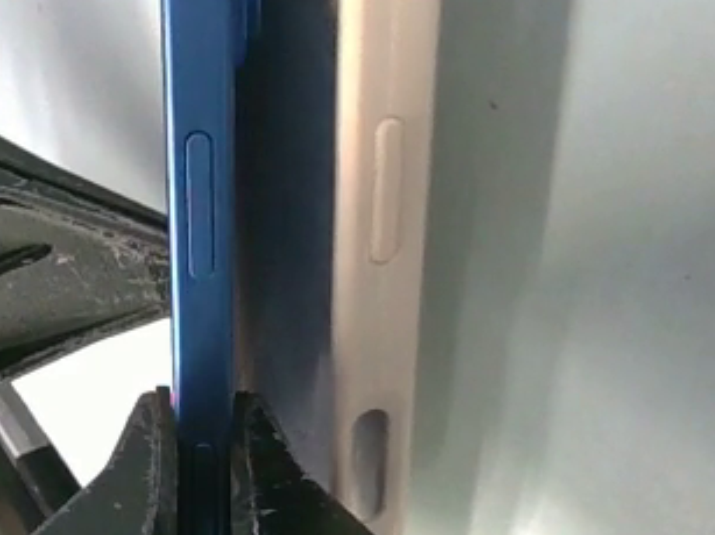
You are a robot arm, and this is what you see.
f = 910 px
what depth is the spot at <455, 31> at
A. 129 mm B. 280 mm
A.

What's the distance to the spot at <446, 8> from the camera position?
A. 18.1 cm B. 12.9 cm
B.

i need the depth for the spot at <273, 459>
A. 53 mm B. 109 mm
B.

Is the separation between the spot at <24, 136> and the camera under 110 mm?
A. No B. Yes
A.

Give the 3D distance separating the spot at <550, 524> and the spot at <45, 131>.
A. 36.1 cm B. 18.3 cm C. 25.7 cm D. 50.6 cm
B.

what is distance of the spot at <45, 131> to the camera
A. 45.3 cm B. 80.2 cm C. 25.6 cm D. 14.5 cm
C.

